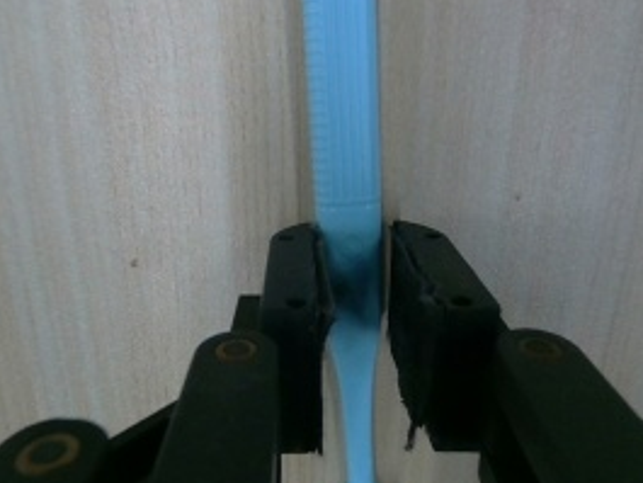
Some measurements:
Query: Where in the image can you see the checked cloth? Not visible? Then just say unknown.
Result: unknown
Query: Range to the surface at x=416, y=141? Roughly is fine.
Result: 10 centimeters
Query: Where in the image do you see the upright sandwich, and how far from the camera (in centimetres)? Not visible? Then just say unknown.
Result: unknown
Query: please estimate depth for the surface at x=69, y=253
Roughly is fine.
Result: 11 centimeters
Query: Along the viewing direction, how far away is the blue toothbrush? Roughly is fine. Not visible? Then just say unknown.
Result: 8 centimeters
